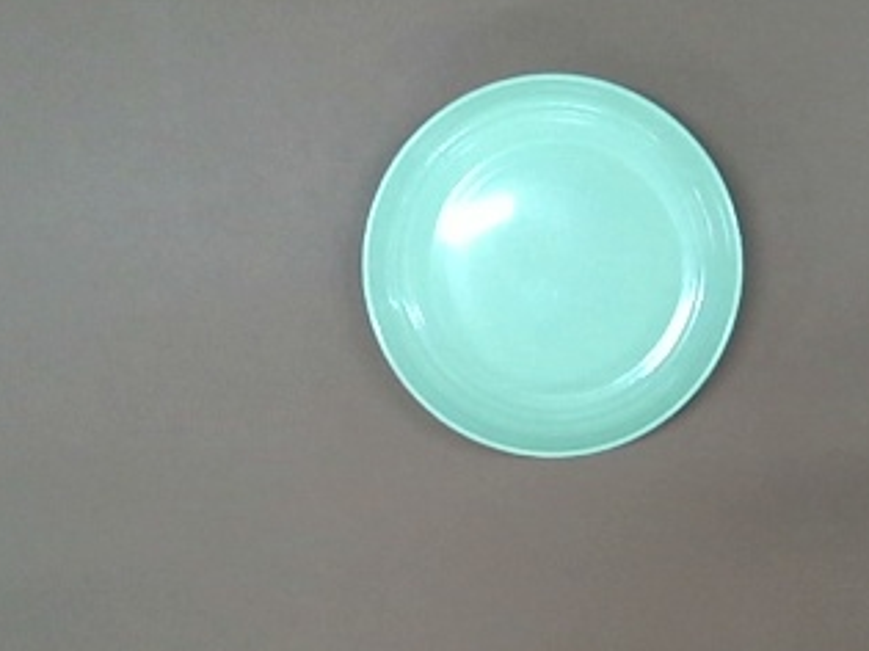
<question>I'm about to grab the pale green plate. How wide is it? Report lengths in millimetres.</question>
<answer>198 millimeters</answer>
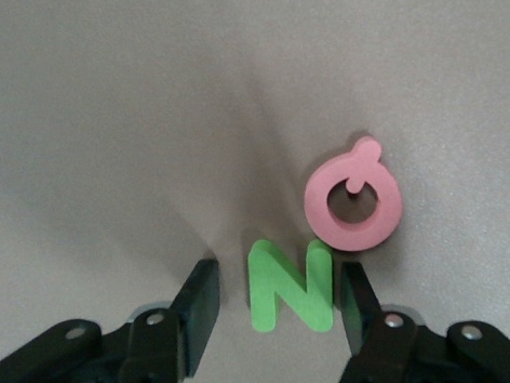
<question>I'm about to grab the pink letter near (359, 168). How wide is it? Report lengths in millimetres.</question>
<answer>31 millimeters</answer>
